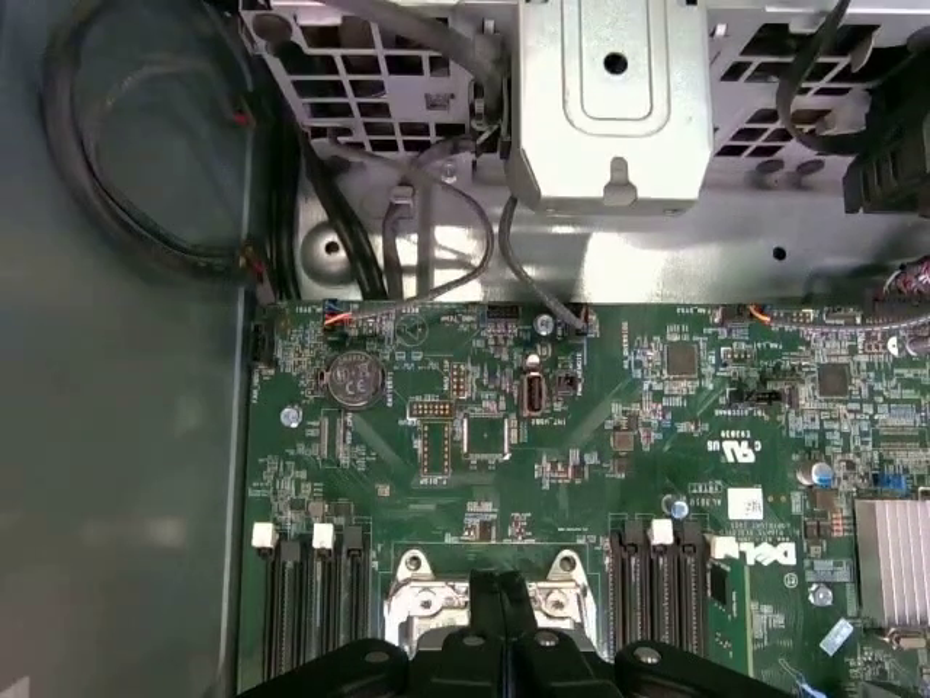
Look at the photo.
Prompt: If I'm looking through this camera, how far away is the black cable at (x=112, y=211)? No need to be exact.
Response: Around 12 cm.

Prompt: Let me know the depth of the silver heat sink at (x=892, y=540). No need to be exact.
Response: 20 cm from the camera.

